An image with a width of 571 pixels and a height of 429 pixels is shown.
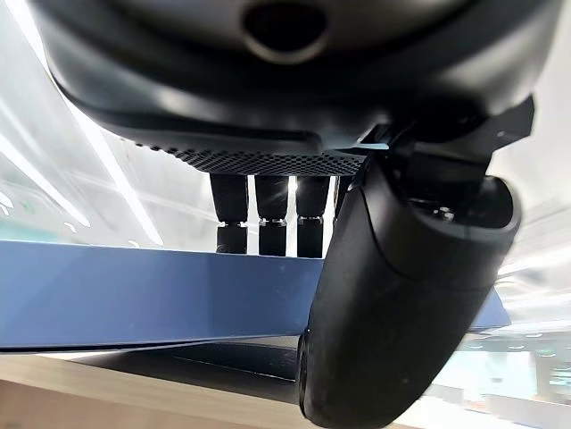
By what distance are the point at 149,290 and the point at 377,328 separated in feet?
0.29

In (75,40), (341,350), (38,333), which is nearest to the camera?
(75,40)

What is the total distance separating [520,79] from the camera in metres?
0.05

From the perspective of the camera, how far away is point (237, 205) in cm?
11.5

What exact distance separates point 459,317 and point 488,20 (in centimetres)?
5.9

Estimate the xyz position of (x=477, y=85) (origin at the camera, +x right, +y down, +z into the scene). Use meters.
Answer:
(0.035, -0.027, 0.052)

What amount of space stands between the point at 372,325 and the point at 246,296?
0.07 meters

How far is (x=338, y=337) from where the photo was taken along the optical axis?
68 mm

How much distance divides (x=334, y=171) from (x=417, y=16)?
4.7cm

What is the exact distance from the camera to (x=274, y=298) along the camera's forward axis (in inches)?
4.50

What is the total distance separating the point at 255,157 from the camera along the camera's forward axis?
0.08 meters

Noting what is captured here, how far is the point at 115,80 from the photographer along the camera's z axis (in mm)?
50

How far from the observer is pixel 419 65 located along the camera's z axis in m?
0.05

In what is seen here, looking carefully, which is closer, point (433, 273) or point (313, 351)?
point (433, 273)

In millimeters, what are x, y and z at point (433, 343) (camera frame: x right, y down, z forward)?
(33, 28, 65)

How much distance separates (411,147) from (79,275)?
12.1cm

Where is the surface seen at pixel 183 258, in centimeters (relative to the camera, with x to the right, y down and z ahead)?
(-4.8, 1.4, 11.3)

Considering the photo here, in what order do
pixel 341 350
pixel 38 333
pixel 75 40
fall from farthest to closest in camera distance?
pixel 38 333, pixel 341 350, pixel 75 40

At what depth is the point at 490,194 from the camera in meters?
0.06

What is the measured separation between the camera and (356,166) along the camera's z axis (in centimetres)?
8.1

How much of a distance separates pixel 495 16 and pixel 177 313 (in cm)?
12.3

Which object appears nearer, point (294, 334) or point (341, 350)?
point (341, 350)

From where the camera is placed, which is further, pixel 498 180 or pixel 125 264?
pixel 125 264
